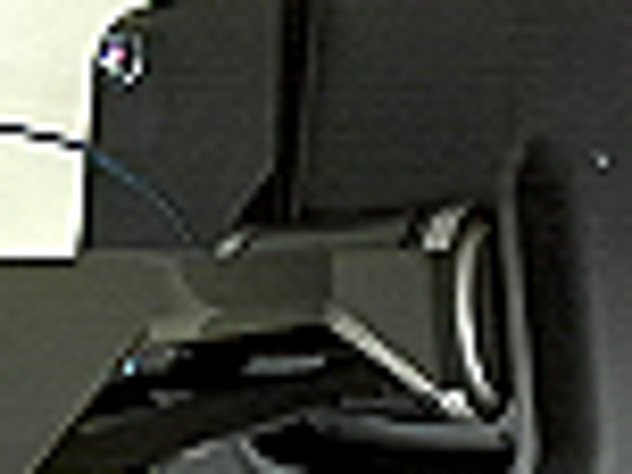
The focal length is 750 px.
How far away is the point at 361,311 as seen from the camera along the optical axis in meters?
0.361

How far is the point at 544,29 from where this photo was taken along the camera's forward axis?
45.5 cm

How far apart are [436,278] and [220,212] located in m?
0.256

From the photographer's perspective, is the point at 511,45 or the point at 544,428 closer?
the point at 544,428

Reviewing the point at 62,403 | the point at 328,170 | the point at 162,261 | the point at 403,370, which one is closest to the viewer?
the point at 62,403

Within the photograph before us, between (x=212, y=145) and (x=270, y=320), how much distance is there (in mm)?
325

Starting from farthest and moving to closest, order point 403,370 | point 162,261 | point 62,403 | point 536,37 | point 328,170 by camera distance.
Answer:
point 328,170
point 536,37
point 403,370
point 162,261
point 62,403

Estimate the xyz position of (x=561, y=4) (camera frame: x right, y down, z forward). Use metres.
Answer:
(0.150, -0.143, 0.452)

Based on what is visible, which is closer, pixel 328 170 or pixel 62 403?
pixel 62 403

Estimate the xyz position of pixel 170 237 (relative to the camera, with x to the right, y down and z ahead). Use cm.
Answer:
(-12.1, -0.1, 63.2)

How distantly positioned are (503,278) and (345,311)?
0.374ft

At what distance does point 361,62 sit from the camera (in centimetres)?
59.4

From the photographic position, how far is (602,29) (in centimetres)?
43.9

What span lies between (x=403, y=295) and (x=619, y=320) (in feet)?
0.431

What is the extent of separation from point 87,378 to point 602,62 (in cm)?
34.9

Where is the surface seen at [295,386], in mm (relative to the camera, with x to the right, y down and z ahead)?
(-9, 69, 355)

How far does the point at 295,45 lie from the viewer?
60.7cm

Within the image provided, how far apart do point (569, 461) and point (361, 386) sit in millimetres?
136

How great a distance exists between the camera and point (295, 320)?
0.338 meters

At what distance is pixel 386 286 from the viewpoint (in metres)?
0.373

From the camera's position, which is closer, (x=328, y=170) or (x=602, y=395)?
(x=602, y=395)

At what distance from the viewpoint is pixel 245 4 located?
0.623m

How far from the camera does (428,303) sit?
38.8 cm
